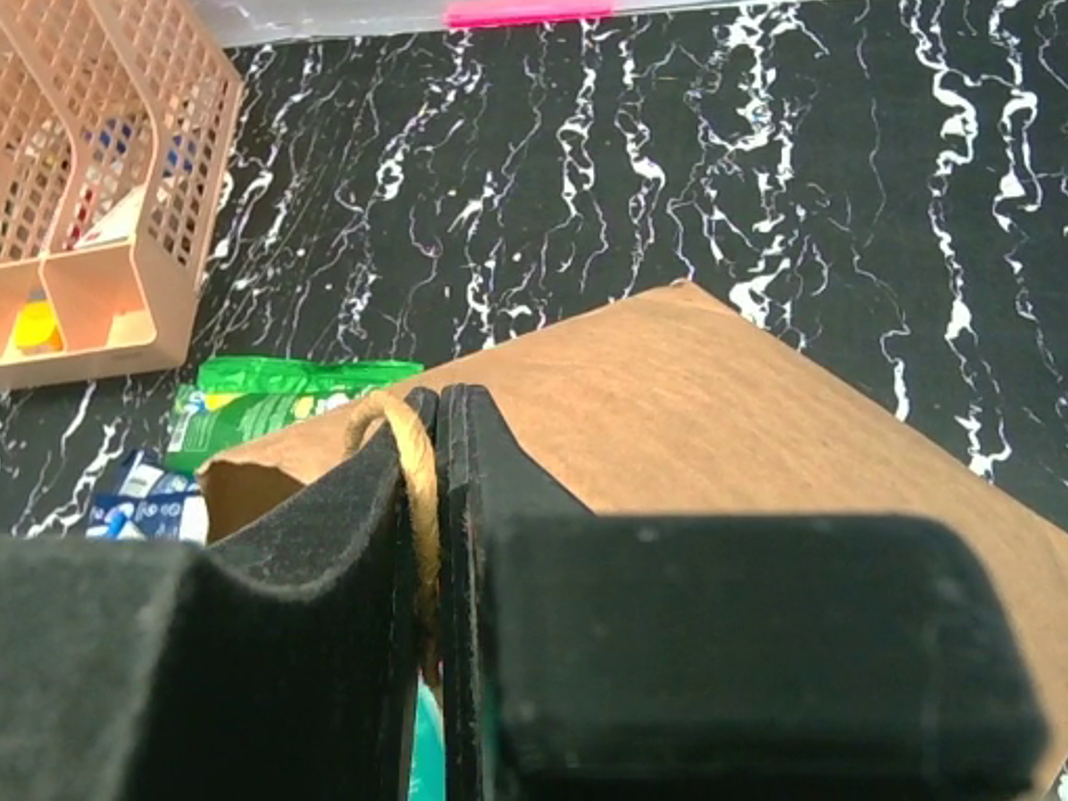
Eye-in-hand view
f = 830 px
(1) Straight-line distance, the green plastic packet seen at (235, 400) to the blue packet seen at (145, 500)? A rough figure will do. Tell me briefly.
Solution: About 98 millimeters apart.
